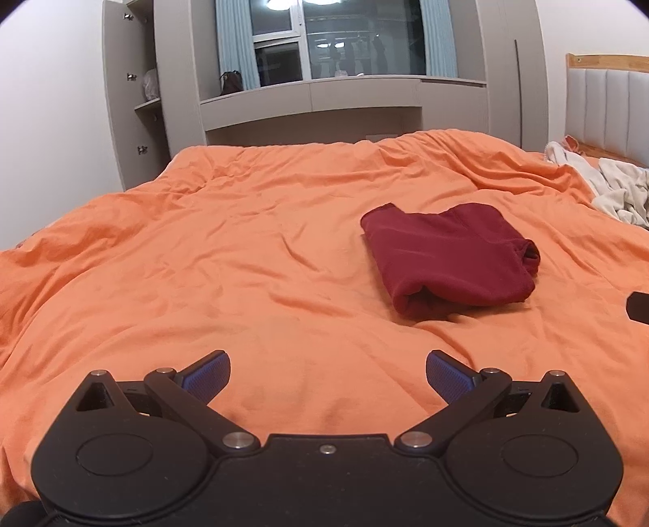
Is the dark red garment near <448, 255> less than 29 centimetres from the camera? no
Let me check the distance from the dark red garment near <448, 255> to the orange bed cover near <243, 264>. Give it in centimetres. around 32.3 centimetres
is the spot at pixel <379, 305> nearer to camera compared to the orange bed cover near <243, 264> yes
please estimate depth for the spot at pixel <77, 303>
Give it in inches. around 13.4 inches
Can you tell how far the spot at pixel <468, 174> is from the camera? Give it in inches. around 33.6 inches
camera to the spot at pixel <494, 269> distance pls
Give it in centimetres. around 32.9 centimetres
